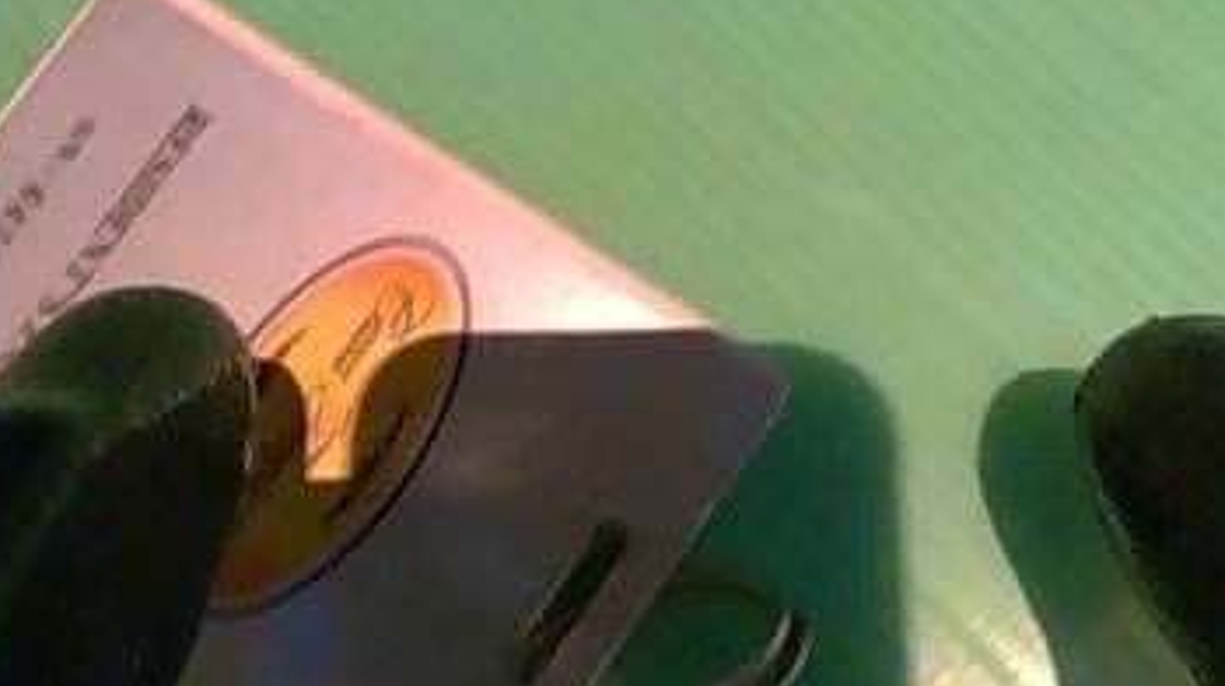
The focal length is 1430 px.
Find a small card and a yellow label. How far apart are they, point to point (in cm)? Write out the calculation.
Small card: at (488, 404), depth ≈ 12.0 cm
Yellow label: at (355, 351), depth ≈ 12.3 cm
Offset in the image plane ≈ 1.2 cm
Depth offset = 12.3 - 12.0 = 0.3 cm
Total distance = √(offset in the image plane² + depth offset²) = √(1.2² + 0.3²) = 1.2 cm
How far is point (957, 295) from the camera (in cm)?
12.8
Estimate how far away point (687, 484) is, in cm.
11.7
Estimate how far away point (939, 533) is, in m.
0.12
